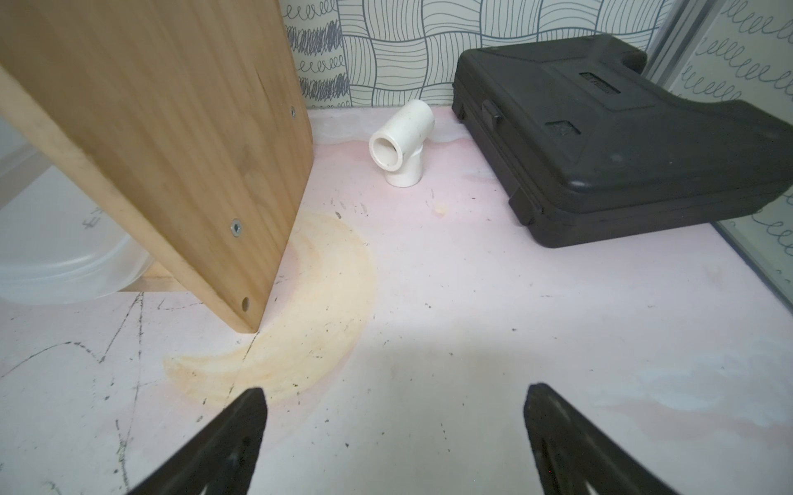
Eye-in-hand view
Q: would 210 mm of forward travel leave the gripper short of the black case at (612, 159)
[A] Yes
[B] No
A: B
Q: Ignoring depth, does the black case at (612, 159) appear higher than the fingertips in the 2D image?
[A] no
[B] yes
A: B
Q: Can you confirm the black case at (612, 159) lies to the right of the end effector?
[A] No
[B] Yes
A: B
